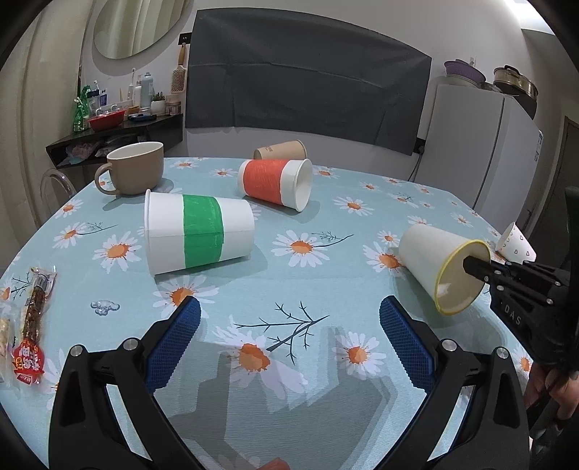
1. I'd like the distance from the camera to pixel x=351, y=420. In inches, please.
About 3.9 in.
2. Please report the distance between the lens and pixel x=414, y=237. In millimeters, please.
It's roughly 201 mm from the lens.
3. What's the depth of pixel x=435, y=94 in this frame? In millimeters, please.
Approximately 832 mm.
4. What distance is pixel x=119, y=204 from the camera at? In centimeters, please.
26.0 cm from the camera.
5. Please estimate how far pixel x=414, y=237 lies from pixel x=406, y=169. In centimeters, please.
It comes to 109.4 cm.
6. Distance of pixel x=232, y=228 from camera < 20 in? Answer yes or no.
Yes.
